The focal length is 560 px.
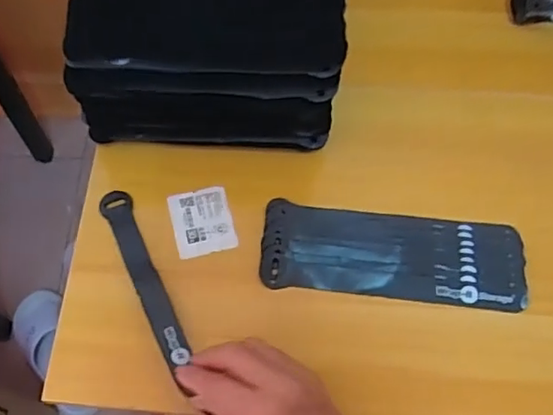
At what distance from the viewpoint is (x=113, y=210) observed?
45.9cm

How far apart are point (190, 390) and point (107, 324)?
0.325ft

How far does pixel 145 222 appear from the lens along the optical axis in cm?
45.9

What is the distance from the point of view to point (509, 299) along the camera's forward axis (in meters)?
0.438

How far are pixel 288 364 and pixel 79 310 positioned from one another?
175 mm

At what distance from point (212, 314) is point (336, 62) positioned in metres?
0.206

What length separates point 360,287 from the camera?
0.442m

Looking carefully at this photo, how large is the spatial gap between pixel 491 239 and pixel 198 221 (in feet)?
0.765

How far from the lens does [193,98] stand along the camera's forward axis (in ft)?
1.455

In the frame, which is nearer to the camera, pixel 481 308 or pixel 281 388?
pixel 281 388

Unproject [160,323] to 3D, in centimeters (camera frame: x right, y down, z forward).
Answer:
(-8.7, 8.6, 40.3)

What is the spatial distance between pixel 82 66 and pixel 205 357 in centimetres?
22.8

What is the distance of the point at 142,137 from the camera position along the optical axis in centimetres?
46.7

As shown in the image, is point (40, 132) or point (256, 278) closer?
point (256, 278)

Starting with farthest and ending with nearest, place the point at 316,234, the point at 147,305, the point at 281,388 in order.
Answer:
the point at 316,234, the point at 147,305, the point at 281,388

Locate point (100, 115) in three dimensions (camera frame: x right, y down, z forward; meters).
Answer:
(-0.142, -0.073, 0.442)

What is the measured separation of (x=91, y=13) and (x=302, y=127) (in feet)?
0.607

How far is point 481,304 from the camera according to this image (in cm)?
43.9

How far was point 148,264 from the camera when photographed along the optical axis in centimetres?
43.5

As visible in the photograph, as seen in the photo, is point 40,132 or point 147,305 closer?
point 147,305

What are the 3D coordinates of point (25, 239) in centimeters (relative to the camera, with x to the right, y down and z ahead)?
(-47.6, 6.1, 101.2)

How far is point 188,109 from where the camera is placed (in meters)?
0.450

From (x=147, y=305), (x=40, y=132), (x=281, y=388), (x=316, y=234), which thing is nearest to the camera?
(x=281, y=388)
